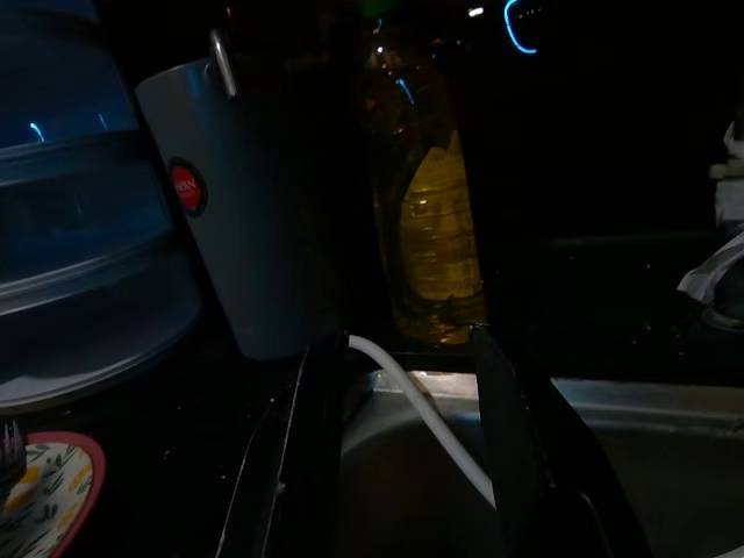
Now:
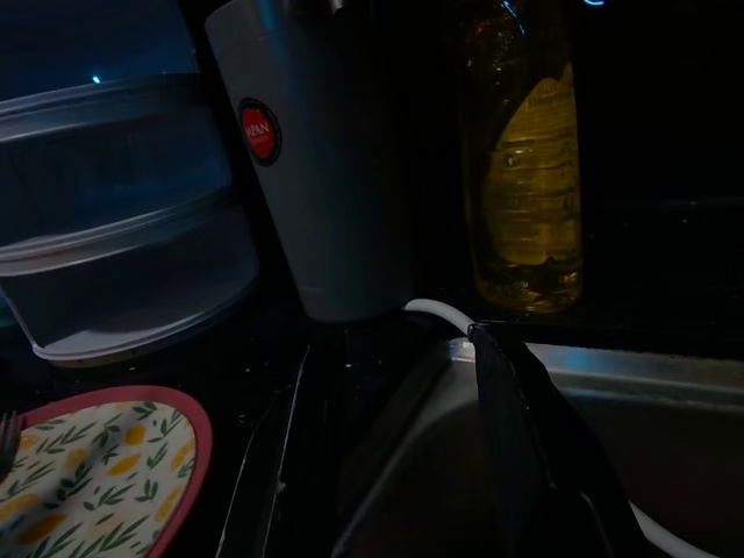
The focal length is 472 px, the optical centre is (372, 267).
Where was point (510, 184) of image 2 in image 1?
[418, 229]
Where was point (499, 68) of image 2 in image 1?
[399, 130]
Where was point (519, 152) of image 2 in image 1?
[423, 202]
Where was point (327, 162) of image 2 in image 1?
[252, 212]
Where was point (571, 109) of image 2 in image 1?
[461, 165]
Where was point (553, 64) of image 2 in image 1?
[444, 128]
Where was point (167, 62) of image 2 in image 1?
[109, 118]
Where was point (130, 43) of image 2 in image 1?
[72, 102]
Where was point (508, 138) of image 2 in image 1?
[414, 190]
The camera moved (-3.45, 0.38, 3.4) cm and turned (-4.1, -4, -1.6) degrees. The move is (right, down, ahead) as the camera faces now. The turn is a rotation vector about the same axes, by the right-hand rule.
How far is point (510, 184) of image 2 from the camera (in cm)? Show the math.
Match in image 1: (418, 229)
Lens distortion: small
Corrected for the turn = (418, 229) rotated by (4.1, 4, 1.6) degrees = (454, 196)
Parallax in x = 454 - 510 = -56 px
Pixels from centre = 454 - 372 = 82 px
Depth = (focal length × move right - pixels from centre × move ahead) / parallax = (472 × (-3.45) - 82 × 3.4) / (-56) = (-1628.4 - 278.8) / (-56) = -1907.2 / (-56) = 34.1 cm
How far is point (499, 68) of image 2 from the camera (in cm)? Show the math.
Match in image 1: (399, 130)
Lens distortion: small
Corrected for the turn = (399, 130) rotated by (4.1, 4, 1.6) degrees = (438, 93)
Parallax in x = 438 - 499 = -61 px
Pixels from centre = 438 - 372 = 66 px
Depth = (focal length × move right - pixels from centre × move ahead) / parallax = (472 × (-3.45) - 66 × 3.4) / (-61) = (-1628.4 - 224.4) / (-61) = -1852.8 / (-61) = 30.4 cm
